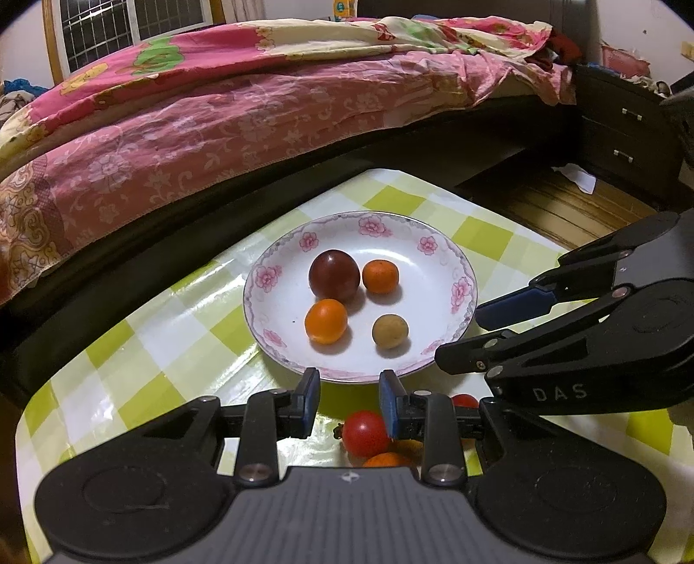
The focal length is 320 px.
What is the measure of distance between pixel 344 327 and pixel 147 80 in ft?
1.05

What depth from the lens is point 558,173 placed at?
1.04 metres

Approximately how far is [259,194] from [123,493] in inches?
13.24

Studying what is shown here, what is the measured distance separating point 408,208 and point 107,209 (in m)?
0.33

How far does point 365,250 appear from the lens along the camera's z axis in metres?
0.31

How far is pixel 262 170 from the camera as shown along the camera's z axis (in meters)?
0.33

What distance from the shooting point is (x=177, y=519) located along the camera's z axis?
0.130 feet

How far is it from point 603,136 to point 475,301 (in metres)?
1.36

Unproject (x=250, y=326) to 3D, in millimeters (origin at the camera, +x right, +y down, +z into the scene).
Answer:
(-70, 19, 223)

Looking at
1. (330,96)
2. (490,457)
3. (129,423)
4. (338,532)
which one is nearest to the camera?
(338,532)

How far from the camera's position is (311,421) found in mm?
116

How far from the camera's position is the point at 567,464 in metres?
0.05

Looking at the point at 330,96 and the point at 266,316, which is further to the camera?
the point at 330,96

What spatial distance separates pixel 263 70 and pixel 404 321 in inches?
13.16

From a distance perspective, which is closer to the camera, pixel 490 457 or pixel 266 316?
pixel 490 457

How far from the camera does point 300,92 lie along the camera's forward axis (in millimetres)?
316

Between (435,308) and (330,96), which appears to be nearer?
(435,308)

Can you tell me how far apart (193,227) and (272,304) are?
129mm

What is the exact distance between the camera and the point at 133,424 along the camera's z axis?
19.9 centimetres

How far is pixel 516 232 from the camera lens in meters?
0.32

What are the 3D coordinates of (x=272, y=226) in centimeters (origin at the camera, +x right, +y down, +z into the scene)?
(-8.5, -8.2, 34.7)

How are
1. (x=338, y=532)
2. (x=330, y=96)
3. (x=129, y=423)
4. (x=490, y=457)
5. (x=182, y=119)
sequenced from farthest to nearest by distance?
(x=330, y=96) → (x=182, y=119) → (x=129, y=423) → (x=490, y=457) → (x=338, y=532)

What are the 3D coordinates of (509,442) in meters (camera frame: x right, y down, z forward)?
(0.039, 0.035, 0.066)
